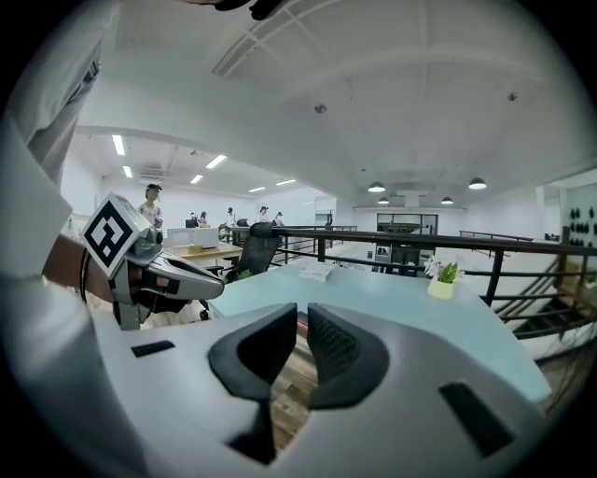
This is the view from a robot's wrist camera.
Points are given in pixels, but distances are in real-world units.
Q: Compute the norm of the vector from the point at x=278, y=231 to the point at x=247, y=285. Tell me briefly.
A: Estimated: 790 mm.
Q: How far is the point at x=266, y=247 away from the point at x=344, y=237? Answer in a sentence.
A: The distance is about 753 mm.
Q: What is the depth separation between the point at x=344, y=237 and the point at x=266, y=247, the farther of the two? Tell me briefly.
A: Around 287 mm deeper.
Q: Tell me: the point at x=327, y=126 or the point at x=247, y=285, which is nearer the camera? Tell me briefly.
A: Going with the point at x=247, y=285.
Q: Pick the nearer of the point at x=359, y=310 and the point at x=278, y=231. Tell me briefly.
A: Closer: the point at x=359, y=310
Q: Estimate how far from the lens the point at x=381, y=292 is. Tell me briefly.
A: Maybe 572 mm.
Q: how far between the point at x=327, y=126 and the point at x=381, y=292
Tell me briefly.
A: Looks like 3460 mm.
